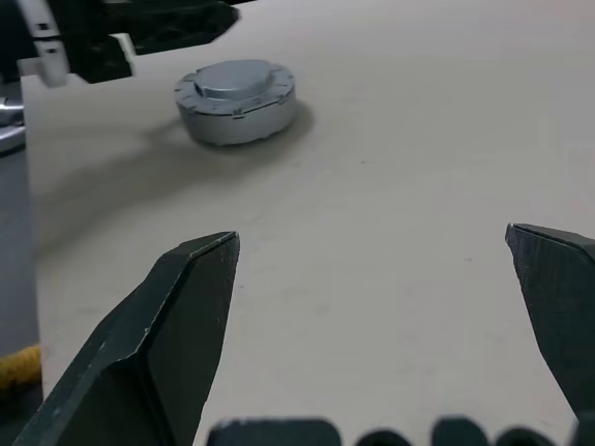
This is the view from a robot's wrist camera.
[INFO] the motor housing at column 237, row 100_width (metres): 0.09
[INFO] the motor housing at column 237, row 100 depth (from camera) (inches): 11
